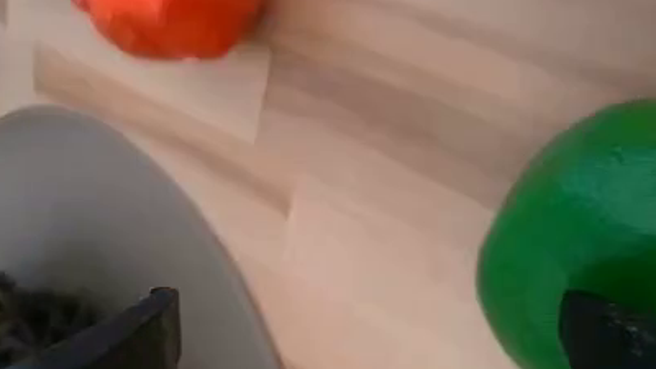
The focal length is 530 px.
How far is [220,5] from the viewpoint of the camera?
18.6 cm

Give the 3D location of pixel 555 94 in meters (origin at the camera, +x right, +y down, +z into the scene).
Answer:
(0.070, -0.028, 0.165)

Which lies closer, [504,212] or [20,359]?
[504,212]

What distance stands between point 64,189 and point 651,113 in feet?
1.048

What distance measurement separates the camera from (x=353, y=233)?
8.51 inches

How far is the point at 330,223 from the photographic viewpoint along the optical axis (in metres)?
0.222

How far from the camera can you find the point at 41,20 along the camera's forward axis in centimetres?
31.0

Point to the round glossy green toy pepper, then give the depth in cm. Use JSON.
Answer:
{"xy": [653, 240], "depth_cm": 10.1}

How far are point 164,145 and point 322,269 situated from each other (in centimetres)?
10.7

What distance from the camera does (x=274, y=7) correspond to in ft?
0.714

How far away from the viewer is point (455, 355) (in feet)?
0.656

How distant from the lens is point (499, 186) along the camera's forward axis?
180mm

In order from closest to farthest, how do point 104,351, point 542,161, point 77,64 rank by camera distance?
point 104,351
point 542,161
point 77,64

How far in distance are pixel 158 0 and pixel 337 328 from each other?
14.7cm

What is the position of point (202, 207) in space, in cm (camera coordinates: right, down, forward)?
(-6.3, 1.2, 26.4)

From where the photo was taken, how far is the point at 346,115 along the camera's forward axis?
0.683 feet

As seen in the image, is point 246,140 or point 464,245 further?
point 246,140

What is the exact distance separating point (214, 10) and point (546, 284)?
0.139 m
